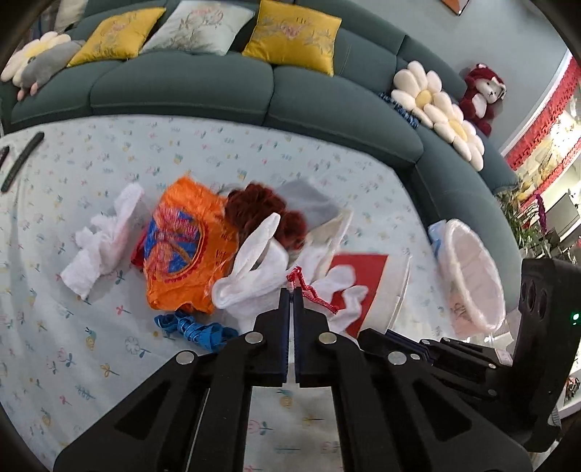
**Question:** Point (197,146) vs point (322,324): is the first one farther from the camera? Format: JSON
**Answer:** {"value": true}

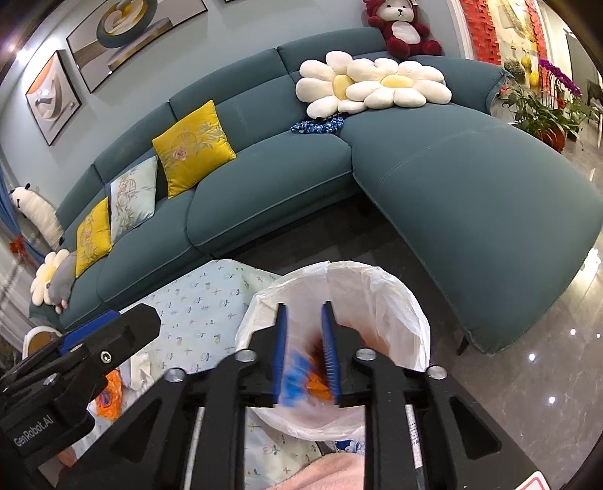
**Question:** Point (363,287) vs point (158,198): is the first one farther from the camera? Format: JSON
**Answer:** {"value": false}

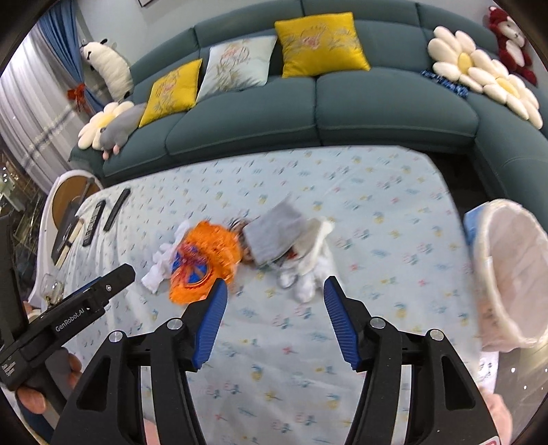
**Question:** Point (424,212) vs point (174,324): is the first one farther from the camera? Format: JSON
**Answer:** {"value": true}

